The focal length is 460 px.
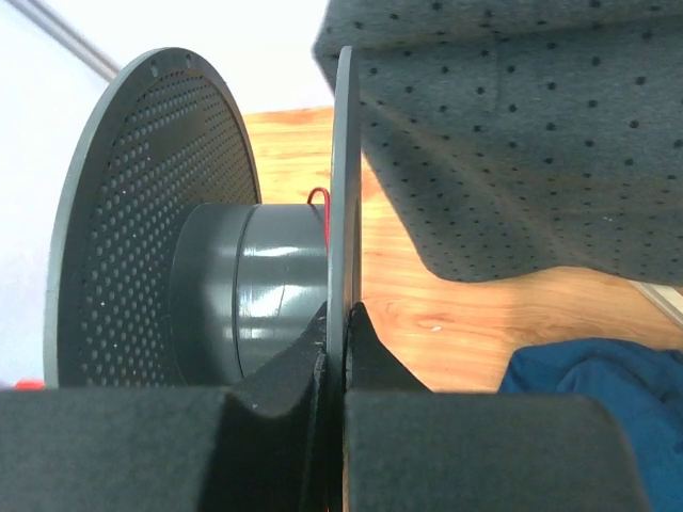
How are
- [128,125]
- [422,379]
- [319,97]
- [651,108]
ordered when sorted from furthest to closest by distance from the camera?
[319,97], [422,379], [651,108], [128,125]

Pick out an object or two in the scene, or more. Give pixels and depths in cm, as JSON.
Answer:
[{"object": "hub", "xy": [256, 283], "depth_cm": 16.5}]

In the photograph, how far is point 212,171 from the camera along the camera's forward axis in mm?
191

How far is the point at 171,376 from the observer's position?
15.6 centimetres

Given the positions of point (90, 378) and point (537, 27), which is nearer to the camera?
point (90, 378)

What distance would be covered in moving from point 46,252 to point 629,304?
857 mm

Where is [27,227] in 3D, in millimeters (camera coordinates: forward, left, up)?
(755, 504, 46)

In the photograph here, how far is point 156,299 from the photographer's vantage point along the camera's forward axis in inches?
5.84

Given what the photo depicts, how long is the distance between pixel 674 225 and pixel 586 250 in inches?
2.88

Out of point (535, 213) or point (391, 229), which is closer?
point (535, 213)

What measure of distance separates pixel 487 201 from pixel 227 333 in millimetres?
285

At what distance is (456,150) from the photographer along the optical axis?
28.2 centimetres

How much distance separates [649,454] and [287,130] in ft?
2.24

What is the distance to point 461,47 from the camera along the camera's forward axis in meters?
0.23

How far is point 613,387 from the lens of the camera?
15.27 inches

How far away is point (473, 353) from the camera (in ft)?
1.71

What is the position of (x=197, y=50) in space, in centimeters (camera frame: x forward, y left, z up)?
(73.6, 22.8, 32.7)

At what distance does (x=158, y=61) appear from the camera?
0.15 metres
